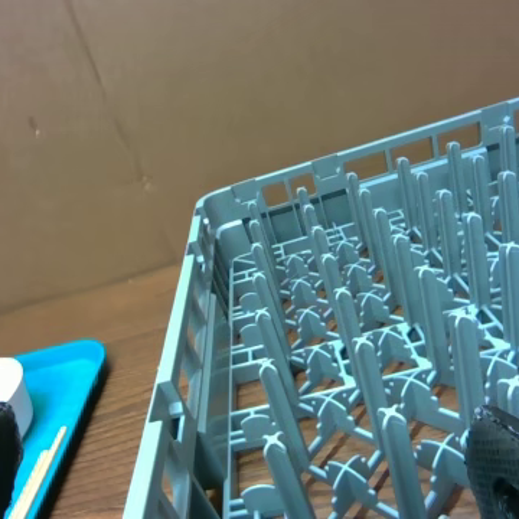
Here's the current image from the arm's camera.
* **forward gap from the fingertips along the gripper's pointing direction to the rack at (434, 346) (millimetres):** 186
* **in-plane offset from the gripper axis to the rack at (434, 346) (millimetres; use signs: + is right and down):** 127, 111
